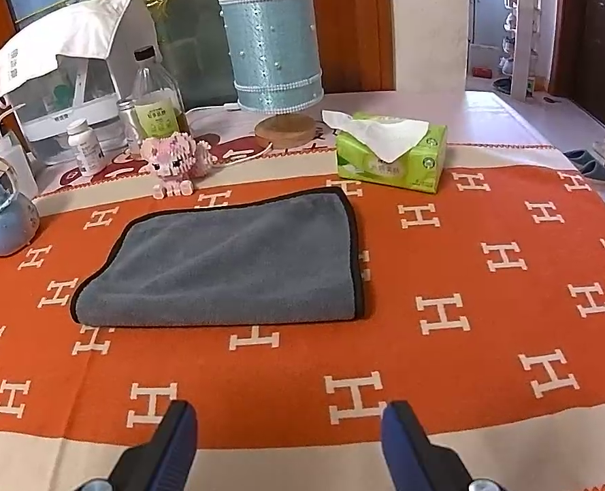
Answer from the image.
Question: what depth is the towel seen at (226,268) at
A) 0.423 metres
B) 0.669 metres
Answer: A) 0.423 metres

Question: How much further from the camera does point (472,60) appear to be than point (30,349)?
A) 1.568 metres
B) 2.627 metres
C) 4.402 metres
D) 7.376 metres
Answer: B) 2.627 metres

Question: Point (305,242) to the towel seen at (226,268), how far?
A) 0.041 metres
B) 0.088 metres
C) 0.009 metres
D) 0.020 metres
Answer: B) 0.088 metres

